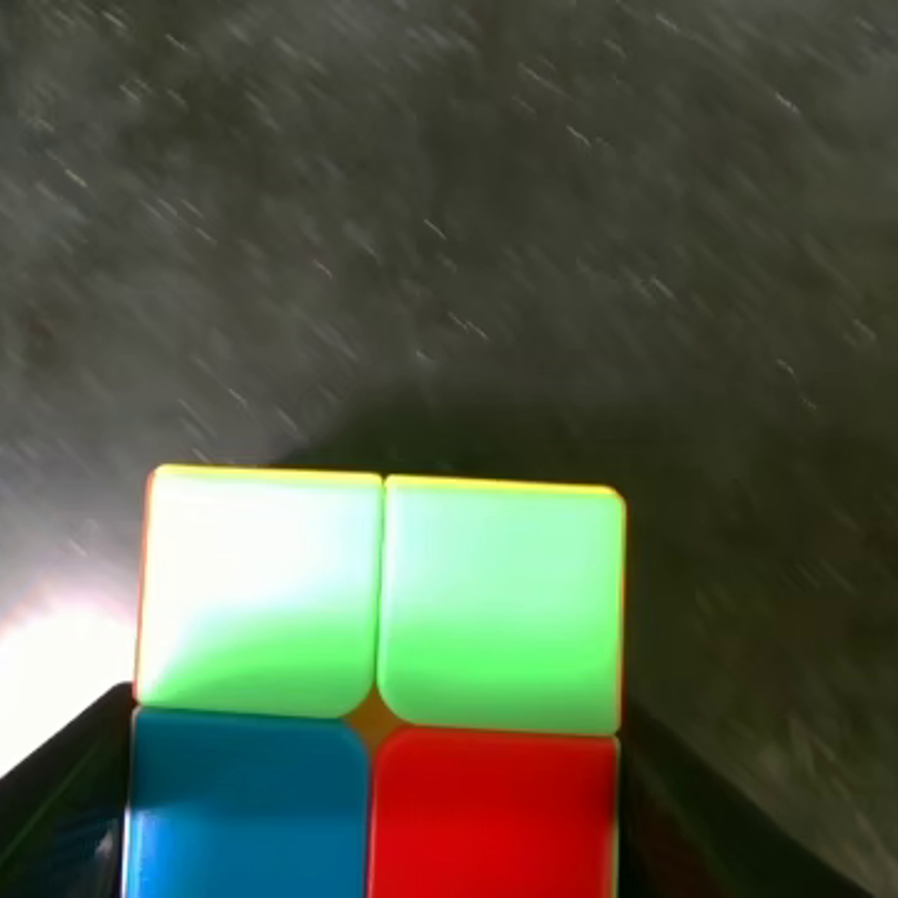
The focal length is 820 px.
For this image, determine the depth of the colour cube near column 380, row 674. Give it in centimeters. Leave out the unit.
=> 8.5
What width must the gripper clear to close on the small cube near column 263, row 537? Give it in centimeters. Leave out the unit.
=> 2.5
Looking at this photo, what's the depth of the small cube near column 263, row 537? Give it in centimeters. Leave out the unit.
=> 8.7
